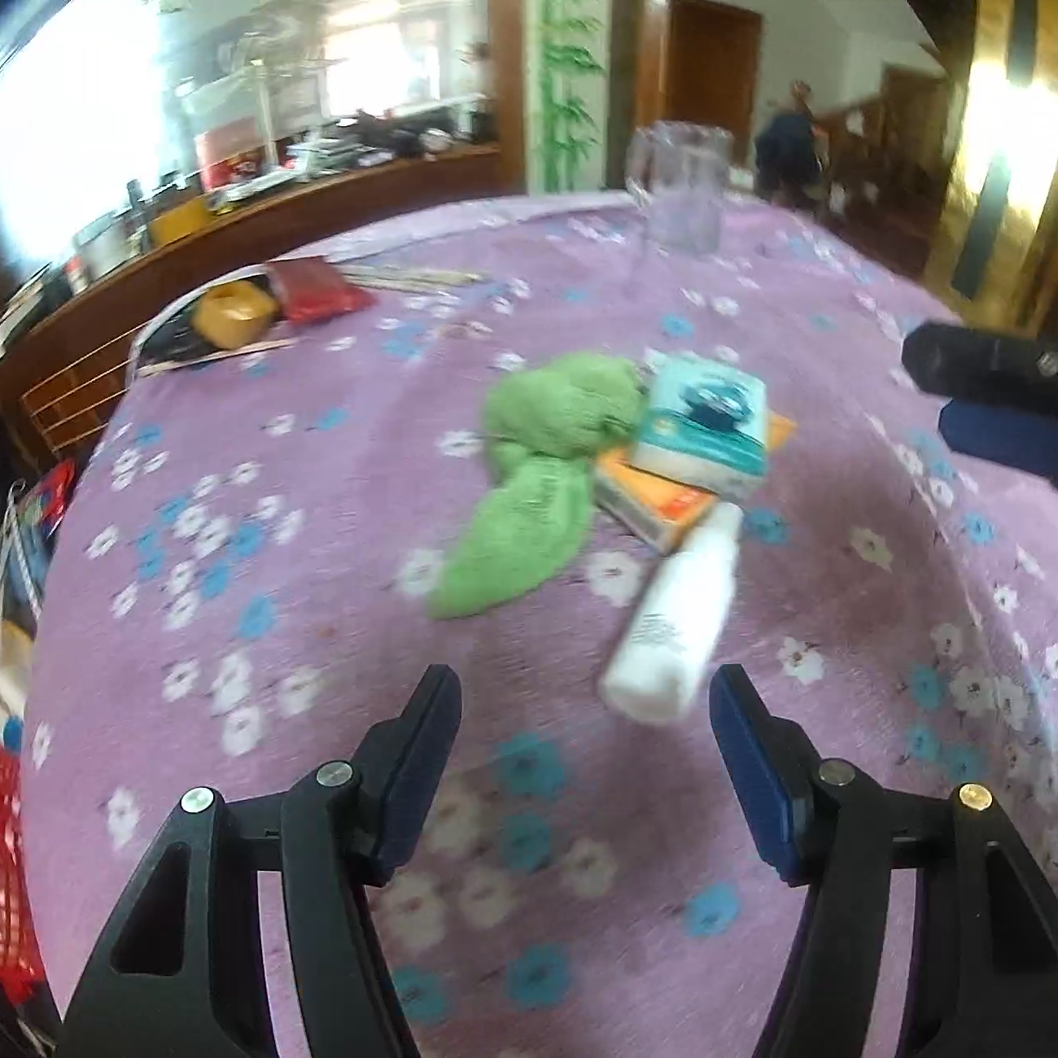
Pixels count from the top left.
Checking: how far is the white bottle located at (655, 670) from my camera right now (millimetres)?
Approximately 154 mm.
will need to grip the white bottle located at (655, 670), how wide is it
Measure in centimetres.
My estimate is 3.0 cm.
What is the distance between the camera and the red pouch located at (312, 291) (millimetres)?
Around 360 mm.
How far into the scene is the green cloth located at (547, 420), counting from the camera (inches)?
Close to 7.6 in.
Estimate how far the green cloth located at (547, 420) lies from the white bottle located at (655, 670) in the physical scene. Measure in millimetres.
~104 mm
